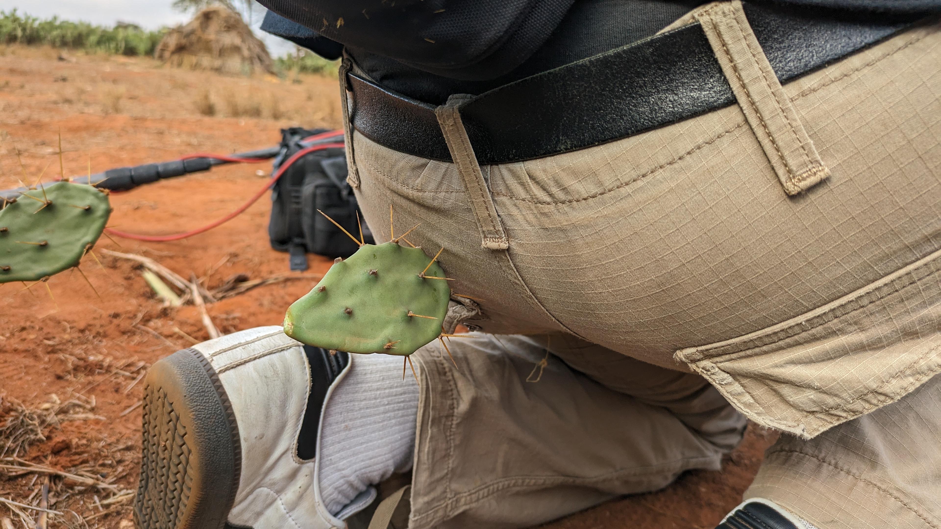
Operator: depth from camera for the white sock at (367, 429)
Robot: Estimated at 52.2 centimetres.
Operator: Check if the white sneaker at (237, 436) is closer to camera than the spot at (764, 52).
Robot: no
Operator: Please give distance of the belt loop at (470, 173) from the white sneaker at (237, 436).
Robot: Looks like 20.9 centimetres.
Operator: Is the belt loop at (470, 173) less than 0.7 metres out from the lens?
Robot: yes
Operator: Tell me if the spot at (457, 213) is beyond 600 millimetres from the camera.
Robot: no
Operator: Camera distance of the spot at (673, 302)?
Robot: Close to 35.9 centimetres.
